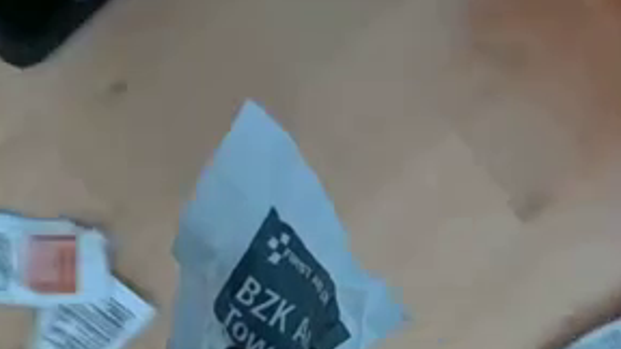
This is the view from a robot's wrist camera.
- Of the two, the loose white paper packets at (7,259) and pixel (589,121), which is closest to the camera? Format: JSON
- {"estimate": "loose white paper packets at (7,259)"}
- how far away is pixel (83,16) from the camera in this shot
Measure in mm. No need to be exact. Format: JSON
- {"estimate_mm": 154}
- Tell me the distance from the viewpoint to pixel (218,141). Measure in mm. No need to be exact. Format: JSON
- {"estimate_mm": 221}
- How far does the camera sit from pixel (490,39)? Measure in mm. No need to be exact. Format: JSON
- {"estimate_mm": 241}
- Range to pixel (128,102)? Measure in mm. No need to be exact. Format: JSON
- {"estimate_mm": 211}
